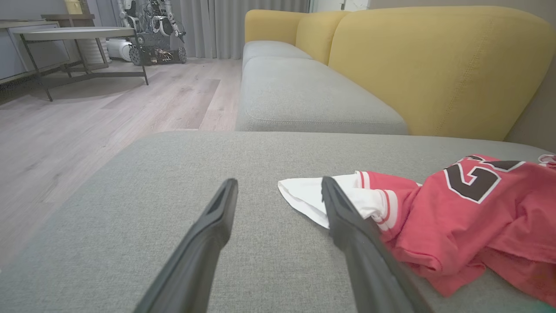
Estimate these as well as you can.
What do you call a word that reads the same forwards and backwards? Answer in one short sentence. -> A word that reads the same both ways is called a palindrome.
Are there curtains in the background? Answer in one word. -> Yes
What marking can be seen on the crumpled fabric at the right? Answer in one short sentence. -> It has large black characters outlined in white.
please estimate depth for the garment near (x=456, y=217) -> 8.1 inches
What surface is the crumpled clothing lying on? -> A grey upholstered seat
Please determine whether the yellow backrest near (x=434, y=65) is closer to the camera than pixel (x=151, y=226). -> No
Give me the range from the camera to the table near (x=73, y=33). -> 54.7 inches
